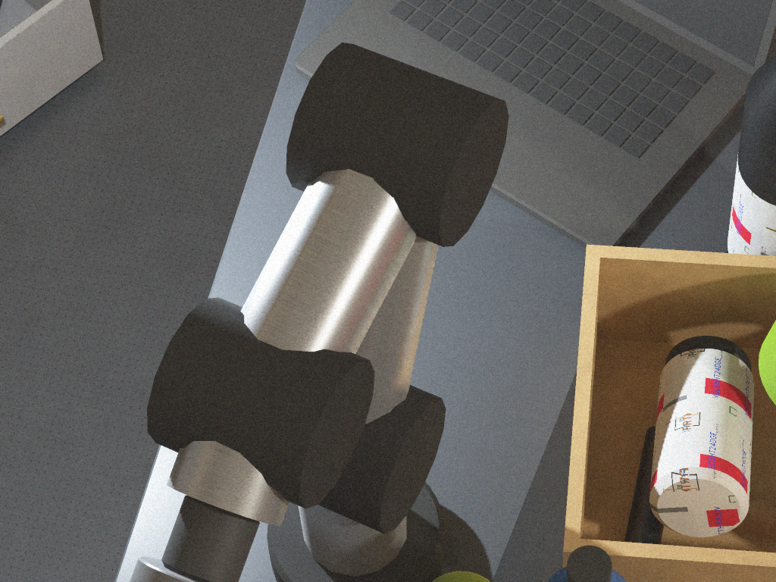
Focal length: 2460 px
(1) Please compute the straight-line distance between the laptop at (x=580, y=89) and the point at (x=630, y=253). (Unit: metres) Answer in a sentence.
Solution: They're about 0.26 m apart.
(2) Measured from the camera, is the point at (x=90, y=179) farther than the point at (x=173, y=417)? Yes or no?
Solution: Yes
(3) If you measured from the camera, would the jar at (x=703, y=438) or the laptop at (x=580, y=89) be closer? Answer in a sentence.
Solution: The jar sits closer.
